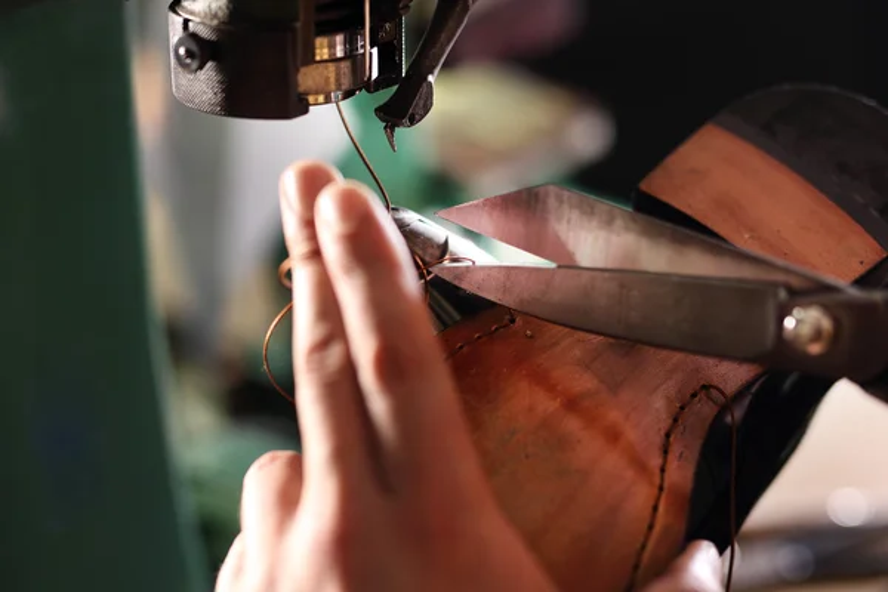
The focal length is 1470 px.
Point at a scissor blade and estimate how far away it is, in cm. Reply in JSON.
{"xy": [613, 239], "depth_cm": 30.9}
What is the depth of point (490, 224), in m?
0.339
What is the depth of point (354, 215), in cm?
28.1
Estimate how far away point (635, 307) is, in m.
0.292
